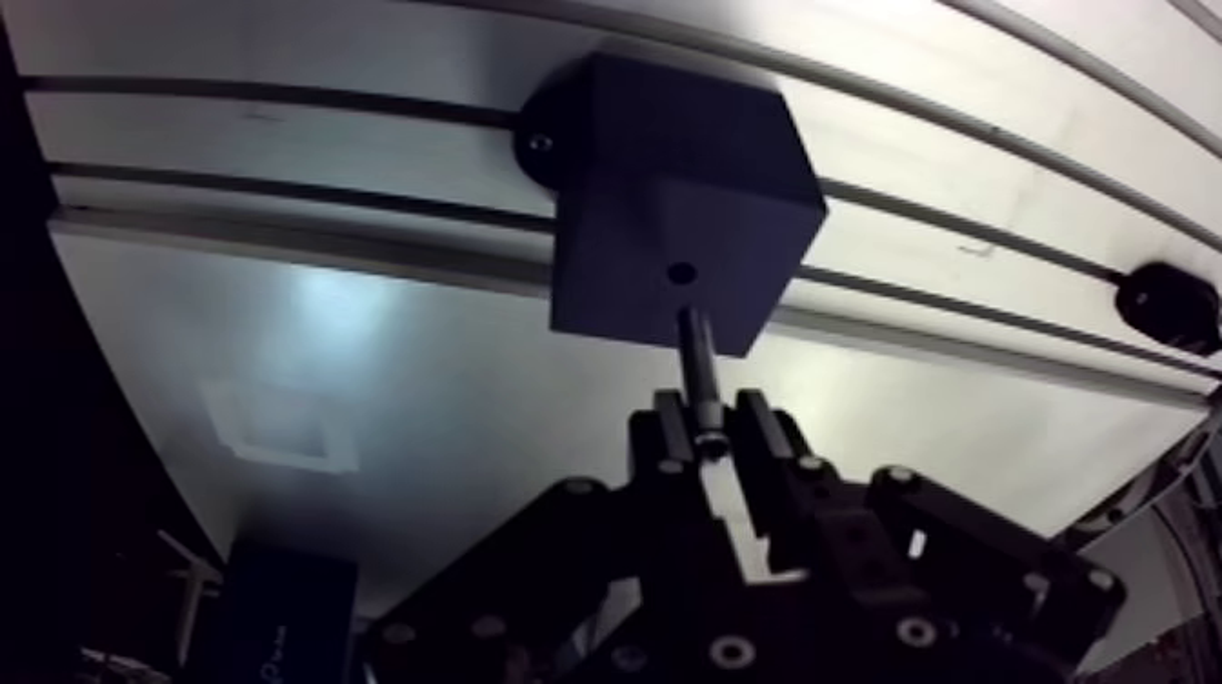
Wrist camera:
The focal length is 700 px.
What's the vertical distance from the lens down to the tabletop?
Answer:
~9.3 in
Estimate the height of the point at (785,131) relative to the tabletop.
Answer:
~1.1 in
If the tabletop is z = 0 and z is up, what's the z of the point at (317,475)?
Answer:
~0.0 in
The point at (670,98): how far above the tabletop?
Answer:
~0.9 in
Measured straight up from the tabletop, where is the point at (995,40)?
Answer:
~0.0 in
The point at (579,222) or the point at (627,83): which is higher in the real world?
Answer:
the point at (579,222)
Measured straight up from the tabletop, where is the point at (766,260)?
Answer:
~2.7 in
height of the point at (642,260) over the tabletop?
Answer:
~2.7 in
